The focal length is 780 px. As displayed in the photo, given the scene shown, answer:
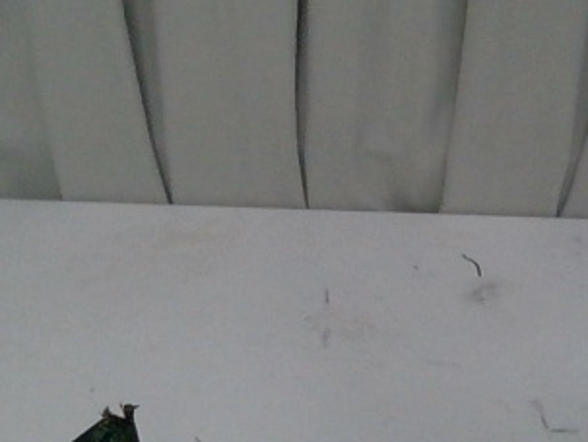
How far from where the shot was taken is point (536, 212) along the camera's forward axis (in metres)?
0.669

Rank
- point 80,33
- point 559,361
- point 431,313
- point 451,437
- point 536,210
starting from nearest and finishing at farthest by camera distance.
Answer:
point 451,437 → point 559,361 → point 431,313 → point 80,33 → point 536,210

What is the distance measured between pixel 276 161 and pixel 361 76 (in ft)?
0.351

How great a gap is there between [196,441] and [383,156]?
0.997 feet

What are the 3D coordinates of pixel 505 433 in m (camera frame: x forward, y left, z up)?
(0.445, -0.126, -0.126)

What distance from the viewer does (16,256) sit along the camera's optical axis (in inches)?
24.77

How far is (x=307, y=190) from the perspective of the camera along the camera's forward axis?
2.231ft

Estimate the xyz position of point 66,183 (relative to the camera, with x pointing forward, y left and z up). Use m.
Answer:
(0.691, 0.194, 0.032)

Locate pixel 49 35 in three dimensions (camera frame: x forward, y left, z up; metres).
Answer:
(0.606, 0.181, 0.138)

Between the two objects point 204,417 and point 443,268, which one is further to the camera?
point 443,268

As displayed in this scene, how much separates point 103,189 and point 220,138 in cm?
11.8

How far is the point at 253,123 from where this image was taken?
64.1 centimetres

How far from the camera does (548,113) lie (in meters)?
0.608

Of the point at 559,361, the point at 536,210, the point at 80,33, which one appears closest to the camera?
the point at 559,361

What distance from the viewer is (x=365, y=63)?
23.67 inches

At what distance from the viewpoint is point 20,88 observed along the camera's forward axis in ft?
2.133

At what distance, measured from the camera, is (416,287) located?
58.3cm

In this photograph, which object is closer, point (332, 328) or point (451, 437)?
point (451, 437)

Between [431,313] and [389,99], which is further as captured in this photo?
[389,99]

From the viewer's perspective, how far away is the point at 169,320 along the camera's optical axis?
552 mm

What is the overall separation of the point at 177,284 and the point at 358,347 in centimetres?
15.3

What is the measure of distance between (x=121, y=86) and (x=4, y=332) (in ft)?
0.687

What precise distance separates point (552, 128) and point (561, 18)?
0.308ft
